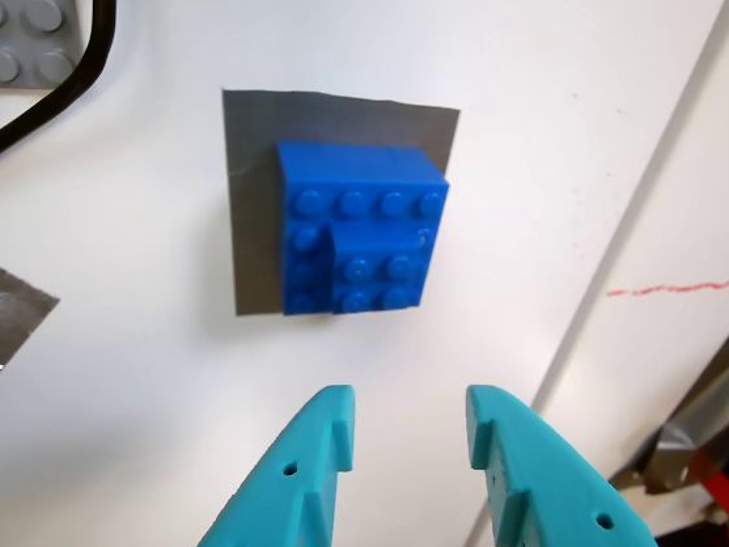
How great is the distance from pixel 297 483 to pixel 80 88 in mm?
71

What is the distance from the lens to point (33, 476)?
130 mm

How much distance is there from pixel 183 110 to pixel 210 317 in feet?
0.16

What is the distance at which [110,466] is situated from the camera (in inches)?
5.35

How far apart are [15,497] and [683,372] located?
9.61 inches

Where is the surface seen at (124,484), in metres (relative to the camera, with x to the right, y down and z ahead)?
(-0.071, 0.063, 0.142)

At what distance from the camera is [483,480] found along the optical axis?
0.21m

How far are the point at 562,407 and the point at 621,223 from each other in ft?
0.28

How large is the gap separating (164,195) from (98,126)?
0.02m

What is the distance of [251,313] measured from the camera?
120 mm

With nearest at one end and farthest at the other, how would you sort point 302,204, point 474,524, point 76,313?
point 302,204 → point 76,313 → point 474,524

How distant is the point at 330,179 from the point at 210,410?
0.274 feet

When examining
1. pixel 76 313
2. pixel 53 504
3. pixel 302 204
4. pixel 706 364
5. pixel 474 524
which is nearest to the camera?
pixel 302 204

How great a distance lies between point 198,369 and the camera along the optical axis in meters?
0.12

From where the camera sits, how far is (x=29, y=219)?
9.3 cm

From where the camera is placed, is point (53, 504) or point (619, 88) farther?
point (53, 504)

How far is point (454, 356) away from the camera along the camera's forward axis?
15.3 centimetres

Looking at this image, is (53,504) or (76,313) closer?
(76,313)

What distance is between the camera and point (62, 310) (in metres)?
0.10

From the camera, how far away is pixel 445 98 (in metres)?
0.10

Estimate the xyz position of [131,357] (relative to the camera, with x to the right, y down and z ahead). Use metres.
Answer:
(-0.056, 0.020, 0.117)

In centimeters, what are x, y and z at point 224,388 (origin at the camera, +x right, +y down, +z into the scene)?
(-3.8, 3.1, 13.2)
